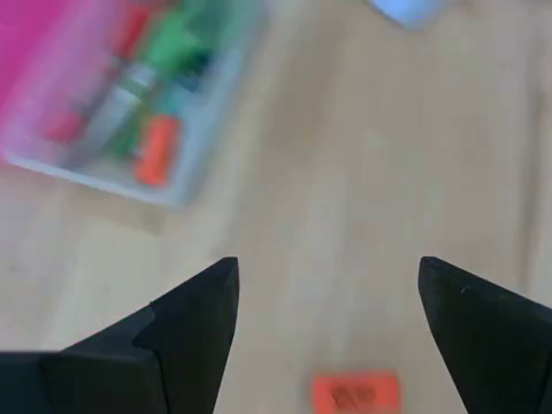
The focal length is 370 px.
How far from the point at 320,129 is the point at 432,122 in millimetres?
81

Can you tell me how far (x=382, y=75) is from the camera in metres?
0.279

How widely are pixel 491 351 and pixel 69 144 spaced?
0.298 m

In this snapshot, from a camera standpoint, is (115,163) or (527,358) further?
(115,163)

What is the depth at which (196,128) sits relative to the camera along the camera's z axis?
0.263m

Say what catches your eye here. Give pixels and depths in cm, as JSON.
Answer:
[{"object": "small orange eraser", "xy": [354, 392], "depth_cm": 20.5}]

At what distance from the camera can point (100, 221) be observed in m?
0.267

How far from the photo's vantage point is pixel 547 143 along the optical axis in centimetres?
24.5

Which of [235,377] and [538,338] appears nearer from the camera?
[538,338]

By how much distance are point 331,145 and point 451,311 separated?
0.626ft

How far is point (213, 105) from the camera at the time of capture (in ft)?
0.843

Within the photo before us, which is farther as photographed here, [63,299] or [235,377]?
[63,299]

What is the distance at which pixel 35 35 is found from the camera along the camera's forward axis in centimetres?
32.3

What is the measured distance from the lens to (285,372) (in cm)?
21.8

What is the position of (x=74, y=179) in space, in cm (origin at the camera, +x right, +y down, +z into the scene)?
(-13.4, -1.8, 25.4)

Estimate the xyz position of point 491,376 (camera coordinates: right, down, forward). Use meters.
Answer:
(0.044, 0.034, 0.072)

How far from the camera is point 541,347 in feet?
0.192

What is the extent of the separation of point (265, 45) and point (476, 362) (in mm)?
283
